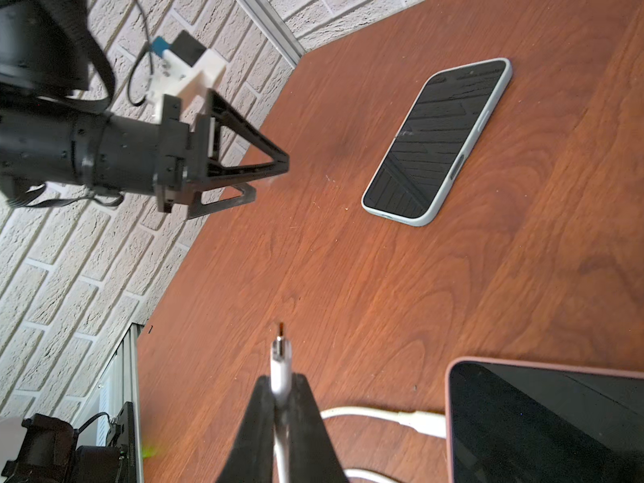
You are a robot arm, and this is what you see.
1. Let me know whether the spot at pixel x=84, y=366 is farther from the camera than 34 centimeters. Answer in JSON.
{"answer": true}
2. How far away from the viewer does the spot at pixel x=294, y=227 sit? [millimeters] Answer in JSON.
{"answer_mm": 353}
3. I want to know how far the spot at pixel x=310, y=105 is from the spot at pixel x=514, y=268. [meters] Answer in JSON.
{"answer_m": 0.406}
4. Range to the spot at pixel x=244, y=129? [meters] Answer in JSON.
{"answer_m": 0.203}
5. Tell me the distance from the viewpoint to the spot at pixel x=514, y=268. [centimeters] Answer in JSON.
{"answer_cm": 18.9}
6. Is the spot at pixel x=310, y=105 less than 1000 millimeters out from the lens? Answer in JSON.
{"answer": true}
